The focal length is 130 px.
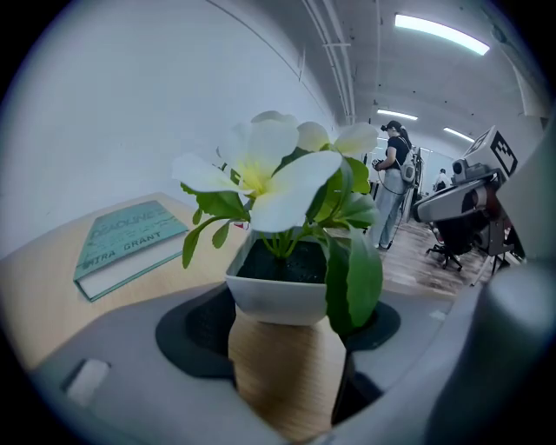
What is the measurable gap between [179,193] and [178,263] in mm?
630

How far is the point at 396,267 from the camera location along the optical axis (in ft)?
4.064

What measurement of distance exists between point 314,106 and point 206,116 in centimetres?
204.9

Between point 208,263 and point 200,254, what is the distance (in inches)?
0.99

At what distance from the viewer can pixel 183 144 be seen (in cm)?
53.2

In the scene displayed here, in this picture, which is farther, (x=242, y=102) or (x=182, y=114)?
(x=242, y=102)

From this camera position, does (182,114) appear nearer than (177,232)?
No

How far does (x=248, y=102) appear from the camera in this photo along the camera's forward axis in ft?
2.515

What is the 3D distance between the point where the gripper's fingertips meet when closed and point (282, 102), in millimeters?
1603

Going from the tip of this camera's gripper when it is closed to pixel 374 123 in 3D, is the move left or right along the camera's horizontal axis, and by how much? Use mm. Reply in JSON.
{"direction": "right", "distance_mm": 2613}

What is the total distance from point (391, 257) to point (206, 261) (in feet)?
6.746

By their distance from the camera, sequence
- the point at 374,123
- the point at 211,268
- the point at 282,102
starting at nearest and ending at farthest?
the point at 211,268, the point at 282,102, the point at 374,123

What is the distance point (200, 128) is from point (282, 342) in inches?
35.35

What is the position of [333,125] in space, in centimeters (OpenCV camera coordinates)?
(140.8, -249.2, 284.7)

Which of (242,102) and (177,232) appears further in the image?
(242,102)

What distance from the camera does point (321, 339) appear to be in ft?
0.275

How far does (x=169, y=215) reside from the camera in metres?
0.189

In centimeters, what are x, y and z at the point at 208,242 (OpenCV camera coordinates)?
(-11.2, 3.4, 19.2)

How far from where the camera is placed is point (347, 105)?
2382 mm

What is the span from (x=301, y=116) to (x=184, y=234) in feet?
6.467

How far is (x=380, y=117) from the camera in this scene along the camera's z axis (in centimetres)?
242.8

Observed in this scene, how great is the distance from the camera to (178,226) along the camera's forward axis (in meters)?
0.162

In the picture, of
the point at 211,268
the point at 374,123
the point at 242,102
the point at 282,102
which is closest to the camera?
the point at 211,268

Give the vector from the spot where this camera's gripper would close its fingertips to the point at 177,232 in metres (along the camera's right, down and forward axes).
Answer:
(-0.144, -0.038, 0.039)

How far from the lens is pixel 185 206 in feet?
1.089

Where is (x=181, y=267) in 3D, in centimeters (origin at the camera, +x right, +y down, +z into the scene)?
(-12.2, 5.8, 13.6)
